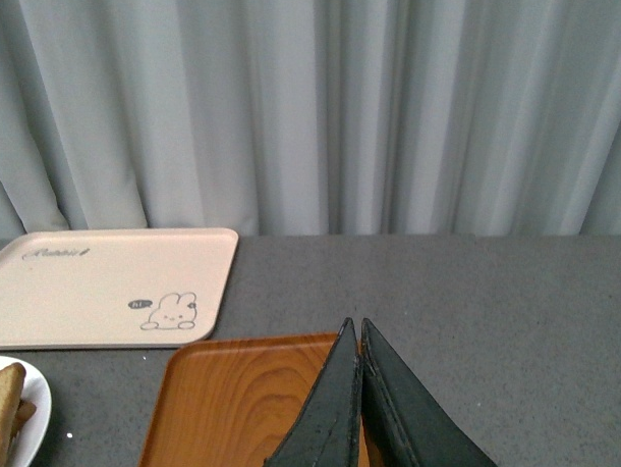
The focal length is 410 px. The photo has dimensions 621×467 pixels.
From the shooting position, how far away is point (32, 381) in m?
0.400

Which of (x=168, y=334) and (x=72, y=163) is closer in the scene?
(x=168, y=334)

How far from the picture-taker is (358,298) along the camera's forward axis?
1.818 ft

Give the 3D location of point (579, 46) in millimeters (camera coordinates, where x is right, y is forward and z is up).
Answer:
(384, 572, 267)

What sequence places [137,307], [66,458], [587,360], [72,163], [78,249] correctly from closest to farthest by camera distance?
[66,458] → [587,360] → [137,307] → [72,163] → [78,249]

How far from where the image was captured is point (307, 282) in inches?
23.17

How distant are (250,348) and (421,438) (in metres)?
0.425

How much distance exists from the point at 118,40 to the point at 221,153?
20.5cm

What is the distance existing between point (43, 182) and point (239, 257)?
0.339 metres

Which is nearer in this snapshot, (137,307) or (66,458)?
(66,458)

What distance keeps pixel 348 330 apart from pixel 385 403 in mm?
24

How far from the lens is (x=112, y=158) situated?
62.4 centimetres

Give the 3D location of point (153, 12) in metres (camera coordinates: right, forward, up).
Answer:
(-0.204, 0.525, 0.287)

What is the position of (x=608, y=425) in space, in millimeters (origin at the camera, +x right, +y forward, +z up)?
(285, 382, -184)

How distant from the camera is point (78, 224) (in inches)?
27.72

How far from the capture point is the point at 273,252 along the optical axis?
66.6 centimetres

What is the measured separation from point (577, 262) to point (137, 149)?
0.711 m

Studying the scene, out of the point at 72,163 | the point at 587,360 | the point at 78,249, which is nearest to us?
the point at 587,360

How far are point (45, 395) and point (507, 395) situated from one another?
0.460m

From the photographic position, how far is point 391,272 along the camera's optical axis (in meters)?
0.609

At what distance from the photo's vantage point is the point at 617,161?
0.643m

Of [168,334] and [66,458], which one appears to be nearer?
[66,458]

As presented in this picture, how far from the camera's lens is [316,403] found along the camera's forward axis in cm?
7.1
